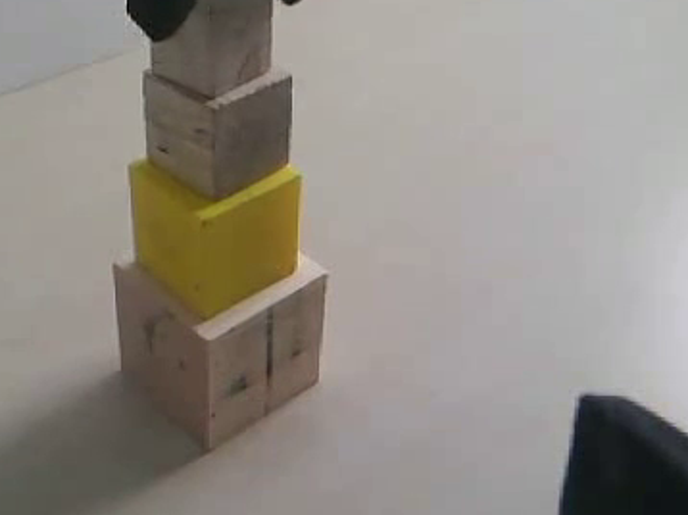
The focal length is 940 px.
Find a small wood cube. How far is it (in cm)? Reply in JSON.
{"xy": [218, 373], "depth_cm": 45.7}
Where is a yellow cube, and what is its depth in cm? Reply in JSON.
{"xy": [218, 252], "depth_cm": 43.3}
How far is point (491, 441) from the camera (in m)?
0.487
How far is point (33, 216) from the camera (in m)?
0.655
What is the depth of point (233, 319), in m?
0.451
